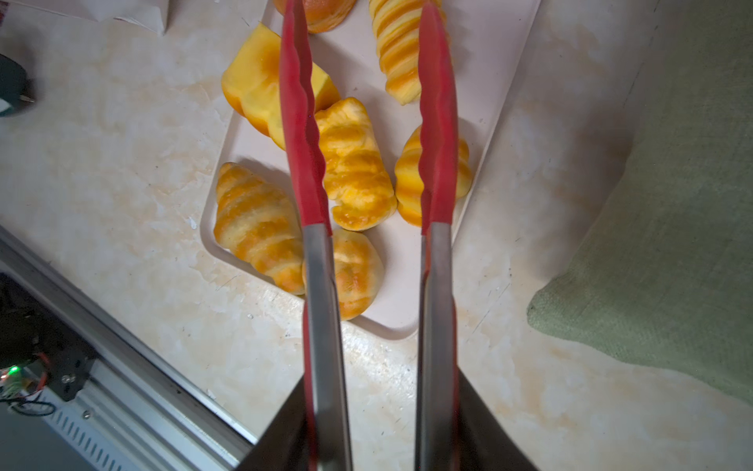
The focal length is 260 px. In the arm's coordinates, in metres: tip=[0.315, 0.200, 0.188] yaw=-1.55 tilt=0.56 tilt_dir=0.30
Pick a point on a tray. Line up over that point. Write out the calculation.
Tray: pixel (487, 25)
Spot straight below the gripper: (380, 382)
Offset right in the image ≈ 0.077 m
Offset up in the image ≈ 0.251 m
Image right, in the arm's axes = (cos(yaw), sin(yaw)) = (cos(-1.55), sin(-1.55)) = (0.021, -1.000)
Image up, in the arm's axes = (-sin(yaw), cos(yaw)) = (1.000, 0.021)
Move = offset right · image right + offset up · image up = 0.077 · (0.021, -1.000) + 0.251 · (1.000, 0.021) = (0.253, -0.072) m
New position = tip + move = (0.315, 0.200) + (0.253, -0.072) = (0.568, 0.128) m
Distance to move = √(0.253² + (-0.072)²) = 0.263 m
Lined up already (within 0.02 m)? 0.263 ≥ 0.02, so no
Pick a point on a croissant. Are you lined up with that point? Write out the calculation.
Croissant: pixel (257, 229)
Spot straight below the gripper: (380, 382)
Offset right in the image ≈ -0.142 m
Offset up in the image ≈ 0.063 m
Image right, in the arm's axes = (cos(yaw), sin(yaw)) = (cos(-1.55), sin(-1.55)) = (0.021, -1.000)
Image up, in the arm's axes = (-sin(yaw), cos(yaw)) = (1.000, 0.021)
Move = offset right · image right + offset up · image up = -0.142 · (0.021, -1.000) + 0.063 · (1.000, 0.021) = (0.060, 0.143) m
New position = tip + move = (0.315, 0.200) + (0.060, 0.143) = (0.375, 0.343) m
Distance to move = √(0.060² + 0.143²) = 0.155 m
Lined up (within 0.02 m)? 0.155 ≥ 0.02, so no
